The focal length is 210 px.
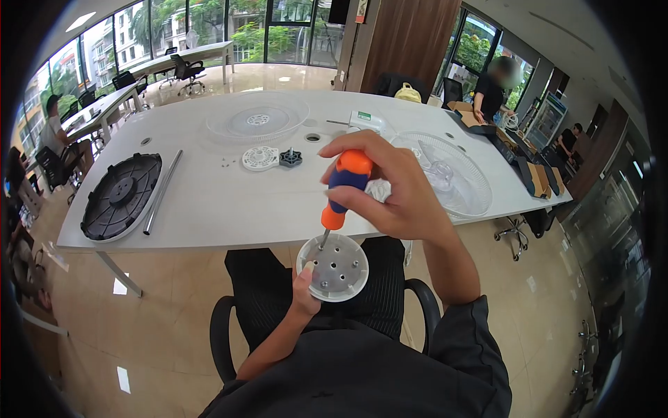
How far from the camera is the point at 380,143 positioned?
154 mm

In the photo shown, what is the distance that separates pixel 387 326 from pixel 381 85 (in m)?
1.536

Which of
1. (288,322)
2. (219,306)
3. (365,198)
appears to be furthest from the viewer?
(219,306)

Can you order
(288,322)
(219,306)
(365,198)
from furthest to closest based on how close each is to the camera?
(219,306)
(288,322)
(365,198)

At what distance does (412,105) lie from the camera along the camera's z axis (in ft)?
4.163

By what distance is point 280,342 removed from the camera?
1.031ft

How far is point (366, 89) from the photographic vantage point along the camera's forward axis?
2.050 meters

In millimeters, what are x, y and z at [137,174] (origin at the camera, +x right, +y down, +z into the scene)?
(-725, -135, 545)

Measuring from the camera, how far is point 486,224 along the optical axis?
187.4 cm

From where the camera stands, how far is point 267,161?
0.651 metres

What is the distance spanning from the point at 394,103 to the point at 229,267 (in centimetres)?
134.6

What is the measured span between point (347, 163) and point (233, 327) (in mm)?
521

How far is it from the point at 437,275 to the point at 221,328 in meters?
0.500

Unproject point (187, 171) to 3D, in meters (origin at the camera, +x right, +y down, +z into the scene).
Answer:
(-0.484, -0.130, 0.592)

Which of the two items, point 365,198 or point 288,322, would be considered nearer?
point 365,198

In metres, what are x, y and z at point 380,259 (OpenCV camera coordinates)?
(0.151, 0.151, 0.631)

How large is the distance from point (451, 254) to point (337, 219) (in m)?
0.144

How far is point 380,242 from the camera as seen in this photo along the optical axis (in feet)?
2.234

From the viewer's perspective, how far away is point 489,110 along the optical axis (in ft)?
4.614

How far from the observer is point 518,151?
129.2cm

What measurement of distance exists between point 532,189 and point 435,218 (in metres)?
1.412
